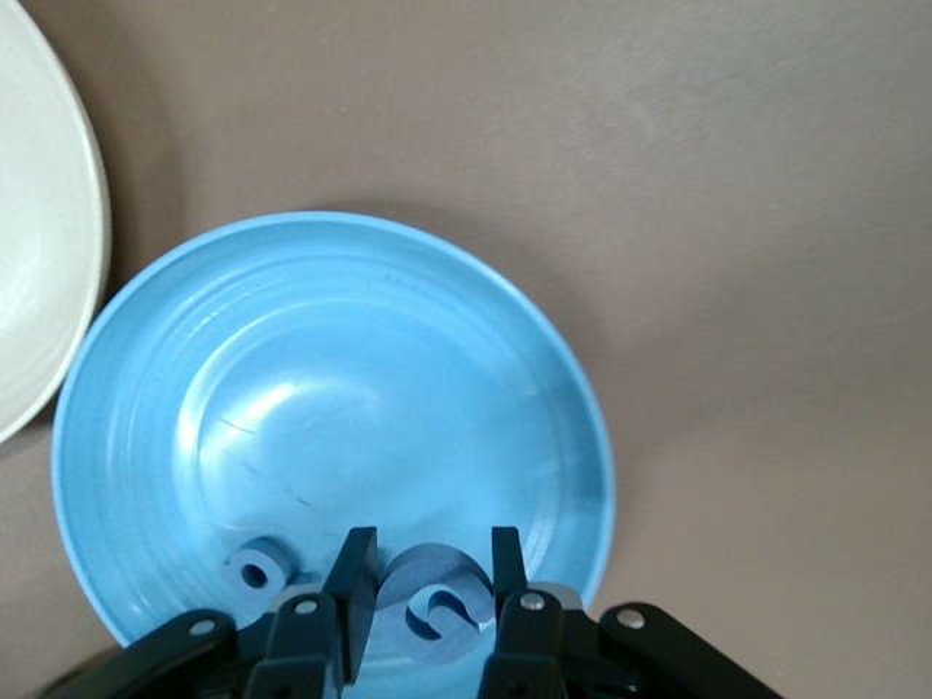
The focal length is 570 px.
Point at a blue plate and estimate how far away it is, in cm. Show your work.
Pixel: (306, 377)
Edges: (55, 441), (591, 394)
Size in the image = √((591 - 55)² + (441 - 394)²) = 538 px
Actual size ≈ 18.7 cm
Distance from the camera = focal length × actual size / size in the image = 570 × 18.7 / 538 = 19.8 cm
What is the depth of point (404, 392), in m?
0.21
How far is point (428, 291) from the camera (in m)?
0.20
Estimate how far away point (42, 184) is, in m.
0.20
